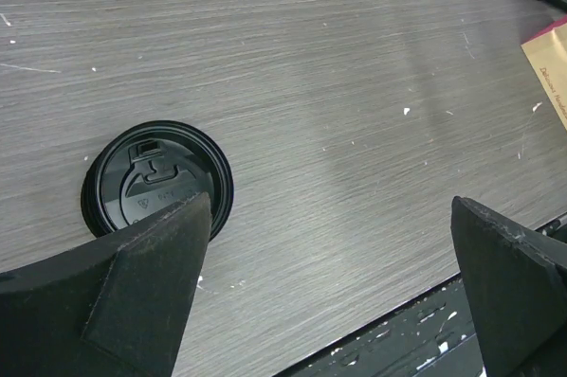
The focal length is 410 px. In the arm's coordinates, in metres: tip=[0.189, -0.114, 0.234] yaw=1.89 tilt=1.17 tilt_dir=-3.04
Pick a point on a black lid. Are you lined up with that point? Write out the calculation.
Black lid: pixel (161, 164)
Spot straight below the gripper: (210, 231)
Offset right in the image ~ -0.048 m
Offset up in the image ~ 0.041 m
Image right, in the arm's axes = (cos(yaw), sin(yaw)) = (cos(1.89), sin(1.89)) = (-0.314, 0.949)
Image up, in the arm's axes = (-sin(yaw), cos(yaw)) = (-0.949, -0.314)
Move = offset right * image right + offset up * image up = -0.048 * (-0.314, 0.949) + 0.041 * (-0.949, -0.314) = (-0.024, -0.058) m
New position = tip + move = (0.189, -0.114) + (-0.024, -0.058) = (0.165, -0.172) m
Distance to move = sqrt((-0.024)**2 + (-0.058)**2) = 0.063 m
Lined up (within 0.02 m)? 0.063 >= 0.02, so no
